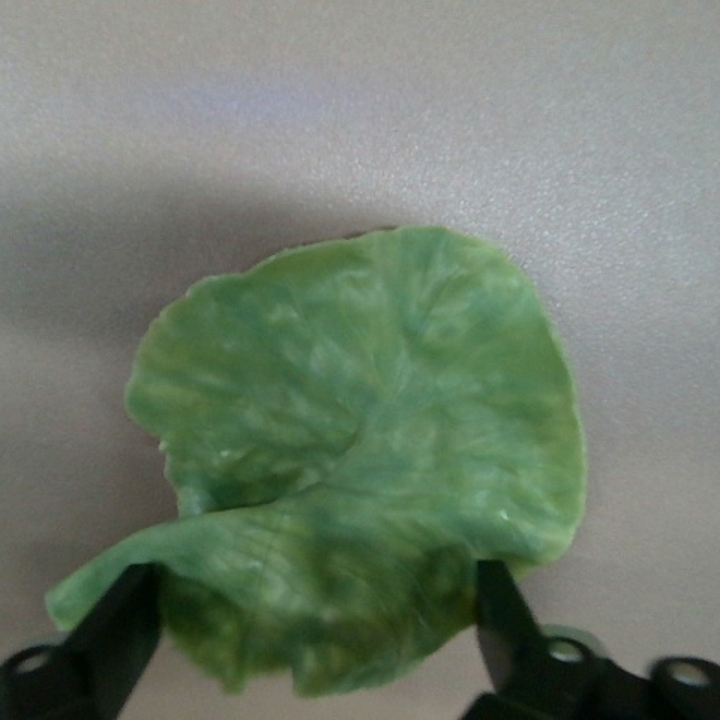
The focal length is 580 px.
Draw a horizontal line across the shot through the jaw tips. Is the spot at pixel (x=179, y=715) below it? Yes
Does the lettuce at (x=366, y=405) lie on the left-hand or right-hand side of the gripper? Right
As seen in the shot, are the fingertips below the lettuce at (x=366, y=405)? Yes
